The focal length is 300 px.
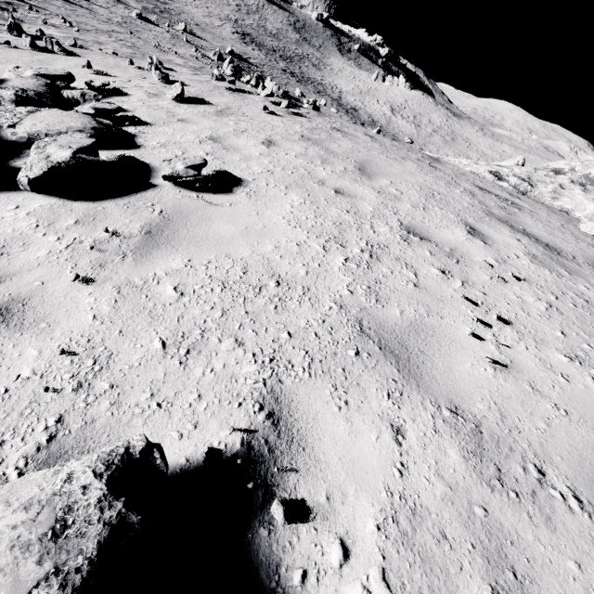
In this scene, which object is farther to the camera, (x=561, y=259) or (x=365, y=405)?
(x=561, y=259)

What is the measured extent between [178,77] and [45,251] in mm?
11026

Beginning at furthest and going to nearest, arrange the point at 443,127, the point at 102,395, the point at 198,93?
the point at 443,127, the point at 198,93, the point at 102,395

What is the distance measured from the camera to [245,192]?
4.16 m

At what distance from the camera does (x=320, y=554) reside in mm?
1357

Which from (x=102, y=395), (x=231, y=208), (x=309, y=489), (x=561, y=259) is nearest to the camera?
(x=309, y=489)

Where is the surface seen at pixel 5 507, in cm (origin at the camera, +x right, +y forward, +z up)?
(-107, 108, -77)

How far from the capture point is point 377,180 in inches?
211

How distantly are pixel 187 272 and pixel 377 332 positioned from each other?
5.81ft

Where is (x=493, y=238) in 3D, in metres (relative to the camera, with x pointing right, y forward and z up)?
(2.84, 4.30, 0.85)

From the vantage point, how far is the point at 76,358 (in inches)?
75.6

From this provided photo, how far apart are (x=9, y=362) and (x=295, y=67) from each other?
250 ft

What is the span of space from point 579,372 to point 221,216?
3775 mm

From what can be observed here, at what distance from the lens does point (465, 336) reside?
2.59 m

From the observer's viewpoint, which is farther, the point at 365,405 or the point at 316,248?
the point at 316,248

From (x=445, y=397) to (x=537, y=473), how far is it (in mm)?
615

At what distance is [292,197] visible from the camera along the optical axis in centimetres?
428

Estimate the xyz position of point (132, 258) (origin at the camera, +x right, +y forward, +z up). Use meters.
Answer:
(-1.53, 2.75, 0.36)

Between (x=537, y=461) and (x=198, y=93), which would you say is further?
(x=198, y=93)

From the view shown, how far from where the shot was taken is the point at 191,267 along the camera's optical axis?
2.78 metres

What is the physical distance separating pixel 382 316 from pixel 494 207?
4.54m

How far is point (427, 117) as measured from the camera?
2507 inches

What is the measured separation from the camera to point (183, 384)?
74.3 inches
